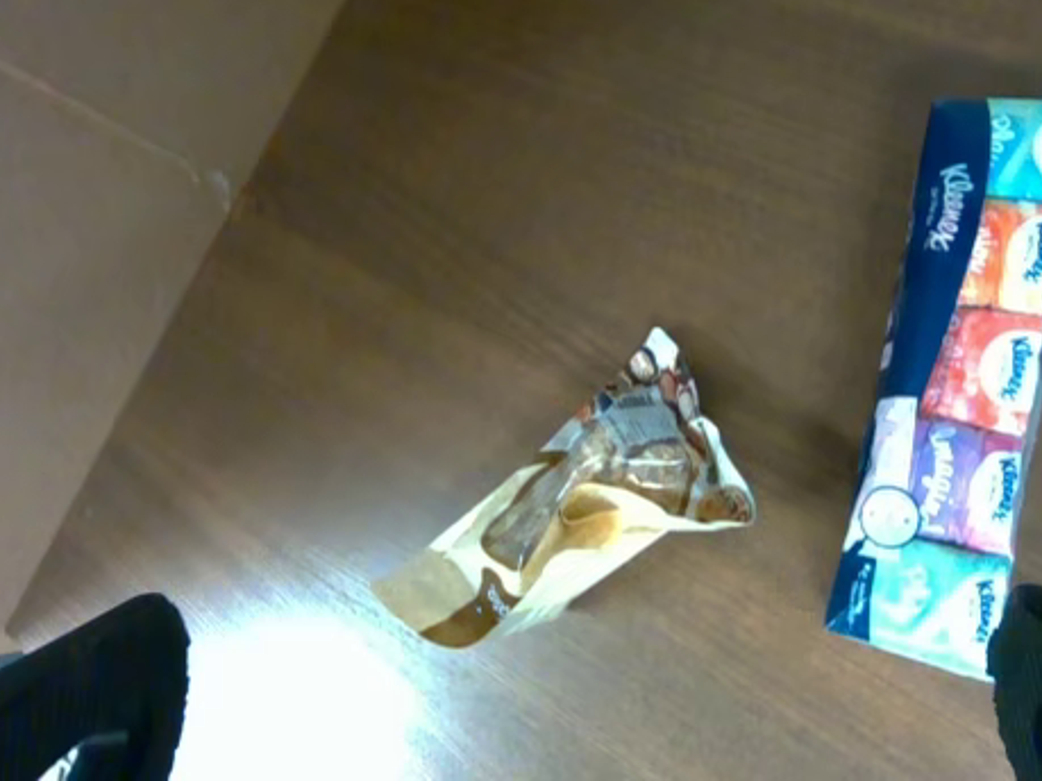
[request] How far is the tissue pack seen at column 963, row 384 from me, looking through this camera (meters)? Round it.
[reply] That's 0.33 m.
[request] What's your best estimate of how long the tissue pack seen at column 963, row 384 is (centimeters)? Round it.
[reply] Around 27 cm long.
